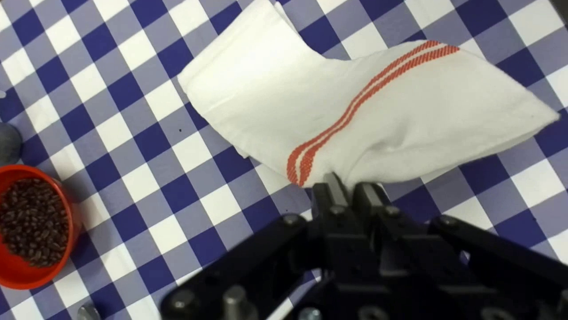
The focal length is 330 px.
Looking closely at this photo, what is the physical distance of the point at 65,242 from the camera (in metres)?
0.467

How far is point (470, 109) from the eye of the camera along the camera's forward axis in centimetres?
16.1

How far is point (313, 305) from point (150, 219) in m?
0.429

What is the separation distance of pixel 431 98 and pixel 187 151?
356mm

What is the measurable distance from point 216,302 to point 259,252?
0.023m

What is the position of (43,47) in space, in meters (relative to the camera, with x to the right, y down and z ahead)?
(-0.357, -0.167, 0.485)

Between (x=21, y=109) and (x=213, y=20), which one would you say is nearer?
(x=213, y=20)

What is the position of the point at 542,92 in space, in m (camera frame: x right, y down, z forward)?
(0.301, -0.078, 0.377)

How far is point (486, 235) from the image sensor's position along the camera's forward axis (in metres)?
0.115

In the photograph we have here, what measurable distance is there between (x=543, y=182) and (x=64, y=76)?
65.2 cm

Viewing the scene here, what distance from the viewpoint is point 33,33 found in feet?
1.598

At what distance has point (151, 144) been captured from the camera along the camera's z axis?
462mm

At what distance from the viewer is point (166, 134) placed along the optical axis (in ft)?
1.501

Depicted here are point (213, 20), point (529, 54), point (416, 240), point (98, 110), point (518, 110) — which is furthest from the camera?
point (98, 110)

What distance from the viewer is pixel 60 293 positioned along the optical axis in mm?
493

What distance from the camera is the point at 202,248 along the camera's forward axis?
17.82 inches

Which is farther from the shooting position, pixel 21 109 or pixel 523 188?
pixel 21 109

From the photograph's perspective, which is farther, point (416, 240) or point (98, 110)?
point (98, 110)

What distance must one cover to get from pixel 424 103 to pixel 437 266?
0.322ft

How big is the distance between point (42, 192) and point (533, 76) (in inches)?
25.94

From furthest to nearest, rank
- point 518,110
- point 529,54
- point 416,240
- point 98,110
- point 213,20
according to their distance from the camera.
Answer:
point 98,110 → point 213,20 → point 529,54 → point 518,110 → point 416,240

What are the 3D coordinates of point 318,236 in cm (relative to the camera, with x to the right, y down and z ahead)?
(1.3, 2.8, 12.2)

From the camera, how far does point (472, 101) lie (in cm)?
16.1
